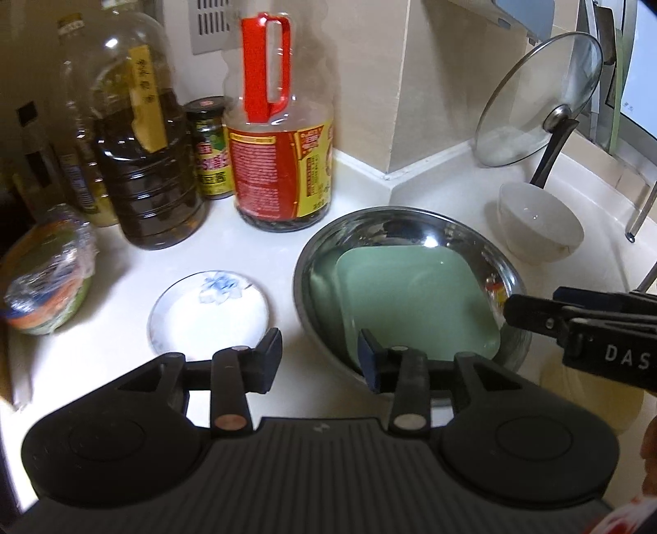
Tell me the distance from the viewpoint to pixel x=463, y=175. Roughly 44.7 cm from the viewpoint.
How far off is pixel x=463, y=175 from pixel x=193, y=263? Around 41.7 cm.
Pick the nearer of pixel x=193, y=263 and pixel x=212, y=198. Pixel x=193, y=263 is nearer.
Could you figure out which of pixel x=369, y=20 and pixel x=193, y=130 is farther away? I'd go with pixel x=193, y=130.
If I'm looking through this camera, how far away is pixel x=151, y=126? 23.0 cm.
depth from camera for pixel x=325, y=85 About 31.9 cm.
